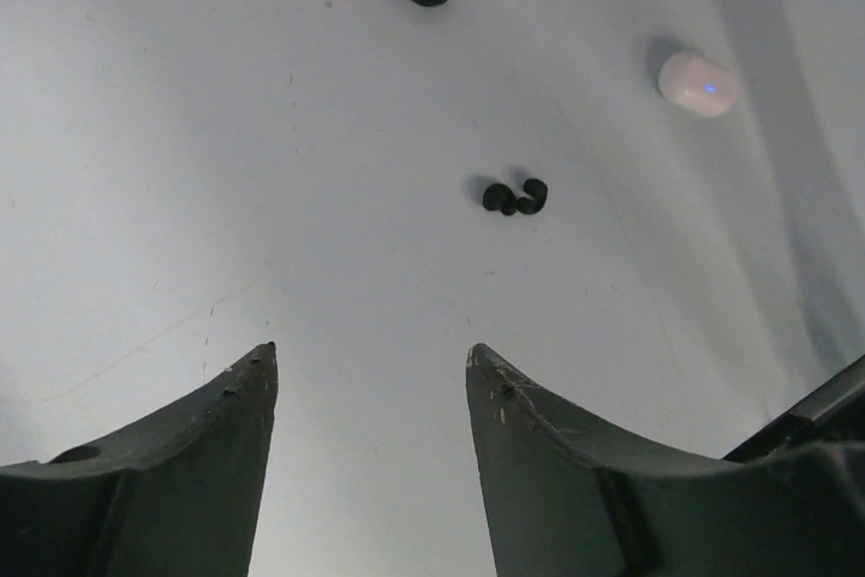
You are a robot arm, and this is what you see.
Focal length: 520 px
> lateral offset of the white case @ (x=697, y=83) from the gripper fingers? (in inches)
9.8 in right
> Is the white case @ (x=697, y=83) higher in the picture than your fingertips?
Yes
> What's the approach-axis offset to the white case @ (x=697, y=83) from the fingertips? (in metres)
Roughly 0.293 m
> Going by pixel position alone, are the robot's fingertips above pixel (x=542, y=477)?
Yes
